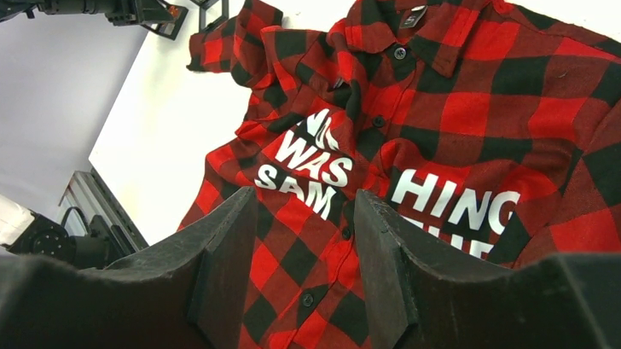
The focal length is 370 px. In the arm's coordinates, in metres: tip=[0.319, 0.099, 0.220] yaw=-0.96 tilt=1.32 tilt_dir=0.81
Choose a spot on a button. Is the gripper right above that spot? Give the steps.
Button: at (308, 299)
Spot straight below the gripper: (458, 247)
Error right in the image ≈ -0.156 m
Error up in the image ≈ -0.041 m
Image right, in the arm's axes = (cos(yaw), sin(yaw)) = (cos(-0.96), sin(-0.96)) = (0.574, -0.819)
Image up, in the arm's axes = (-sin(yaw), cos(yaw)) = (0.819, 0.574)
Move = error right · image right + error up · image up = -0.156 · (0.574, -0.819) + (-0.041) · (0.819, 0.574) = (-0.123, 0.104) m
Target = tip + move = (0.319, 0.099) + (-0.123, 0.104) = (0.196, 0.203) m
Length of the move = √((-0.123)² + 0.104²) = 0.161 m
Lined up (within 0.02 m)? 0.161 ≥ 0.02, so no
